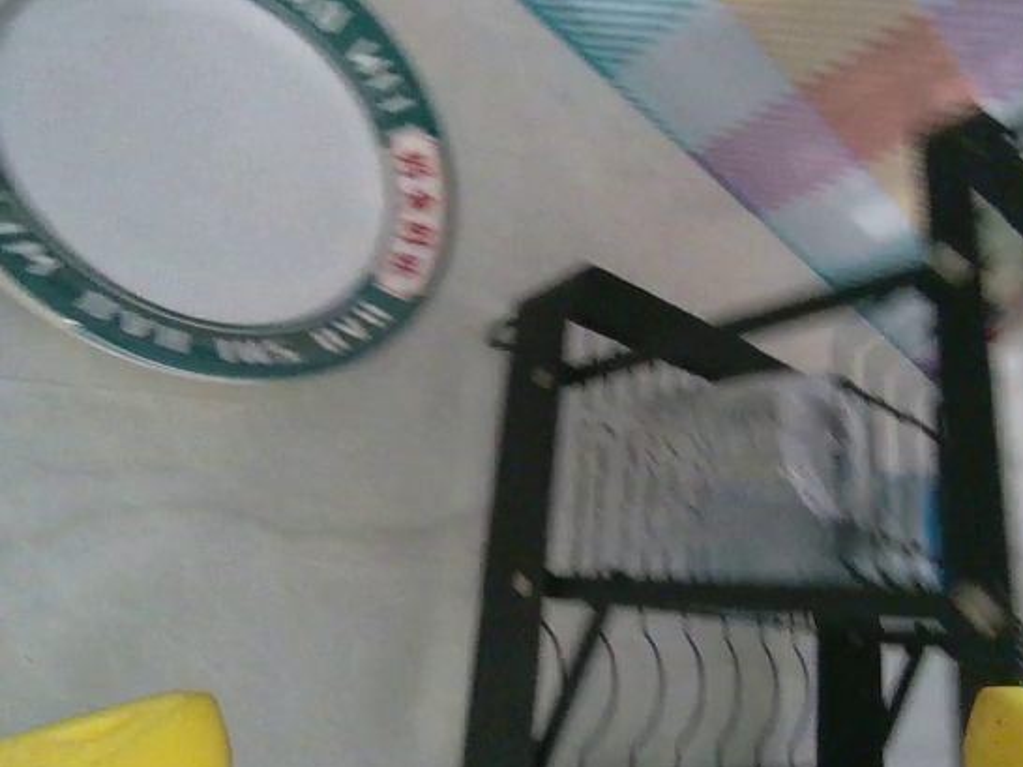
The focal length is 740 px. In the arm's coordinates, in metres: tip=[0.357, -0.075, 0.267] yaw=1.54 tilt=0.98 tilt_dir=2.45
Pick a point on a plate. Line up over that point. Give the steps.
Plate: pixel (227, 195)
Spot straight below the gripper: (143, 677)
Error right in the image ≈ 0.001 m
Error up in the image ≈ 0.192 m
Image right, in the arm's axes = (cos(yaw), sin(yaw)) = (cos(1.54), sin(1.54)) = (0.031, 1.000)
Image up, in the arm's axes = (-sin(yaw), cos(yaw)) = (-1.000, 0.031)
Move = error right · image right + error up · image up = 0.001 · (0.031, 1.000) + 0.192 · (-1.000, 0.031) = (-0.192, 0.007) m
Target = tip + move = (0.357, -0.075) + (-0.192, 0.007) = (0.165, -0.068) m
Distance to move = √((-0.192)² + 0.007²) = 0.192 m
Lined up to begin with (within 0.02 m)? 0.192 ≥ 0.02, so no
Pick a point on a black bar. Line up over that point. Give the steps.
Black bar: pixel (851, 711)
Spot straight below the gripper: (143, 677)
Error right in the image ≈ 0.381 m
Error up in the image ≈ -0.029 m
Image right, in the arm's axes = (cos(yaw), sin(yaw)) = (cos(1.54), sin(1.54)) = (0.031, 1.000)
Image up, in the arm's axes = (-sin(yaw), cos(yaw)) = (-1.000, 0.031)
Move = error right · image right + error up · image up = 0.381 · (0.031, 1.000) + (-0.029) · (-1.000, 0.031) = (0.041, 0.380) m
Target = tip + move = (0.357, -0.075) + (0.041, 0.380) = (0.398, 0.305) m
Distance to move = √(0.041² + 0.380²) = 0.382 m
Lined up to begin with (within 0.02 m)? 0.382 ≥ 0.02, so no
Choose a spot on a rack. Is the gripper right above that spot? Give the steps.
Rack: pixel (759, 706)
Spot straight below the gripper: (143, 677)
Error right in the image ≈ 0.362 m
Error up in the image ≈ -0.028 m
Image right, in the arm's axes = (cos(yaw), sin(yaw)) = (cos(1.54), sin(1.54)) = (0.031, 1.000)
Image up, in the arm's axes = (-sin(yaw), cos(yaw)) = (-1.000, 0.031)
Move = error right · image right + error up · image up = 0.362 · (0.031, 1.000) + (-0.028) · (-1.000, 0.031) = (0.039, 0.361) m
Target = tip + move = (0.357, -0.075) + (0.039, 0.361) = (0.396, 0.286) m
Distance to move = √(0.039² + 0.361²) = 0.363 m
Lined up (within 0.02 m)? 0.363 ≥ 0.02, so no
